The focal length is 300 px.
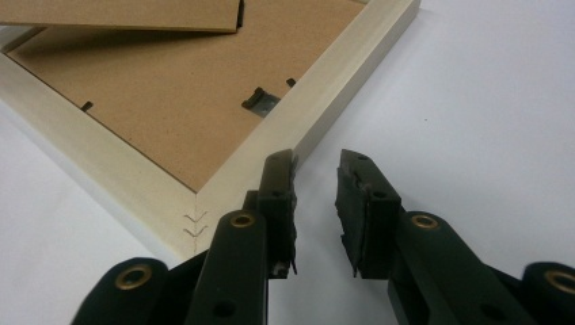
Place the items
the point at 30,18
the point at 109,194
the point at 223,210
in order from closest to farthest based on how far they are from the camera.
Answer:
the point at 223,210, the point at 109,194, the point at 30,18

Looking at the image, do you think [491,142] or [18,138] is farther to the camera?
[18,138]

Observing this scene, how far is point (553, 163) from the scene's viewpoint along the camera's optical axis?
0.431ft

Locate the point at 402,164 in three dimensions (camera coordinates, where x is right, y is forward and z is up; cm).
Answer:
(5.5, 14.1, -0.1)

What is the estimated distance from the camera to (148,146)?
146mm

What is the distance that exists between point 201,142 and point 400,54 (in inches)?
5.07

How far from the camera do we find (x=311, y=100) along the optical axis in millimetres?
133

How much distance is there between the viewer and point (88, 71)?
0.193 metres

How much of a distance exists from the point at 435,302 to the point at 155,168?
0.109m

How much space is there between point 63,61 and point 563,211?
294 millimetres

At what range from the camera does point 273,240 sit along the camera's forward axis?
0.248 ft

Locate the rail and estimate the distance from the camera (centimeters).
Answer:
(326, 115), 13.3 centimeters

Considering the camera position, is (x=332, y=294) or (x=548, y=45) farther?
(x=548, y=45)

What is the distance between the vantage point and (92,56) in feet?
0.657

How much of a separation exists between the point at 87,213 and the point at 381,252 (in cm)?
14.6

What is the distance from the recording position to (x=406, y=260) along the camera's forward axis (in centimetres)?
6.5

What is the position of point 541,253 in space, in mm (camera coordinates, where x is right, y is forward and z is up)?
(99, 114, -36)

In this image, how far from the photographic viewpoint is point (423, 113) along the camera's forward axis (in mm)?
154
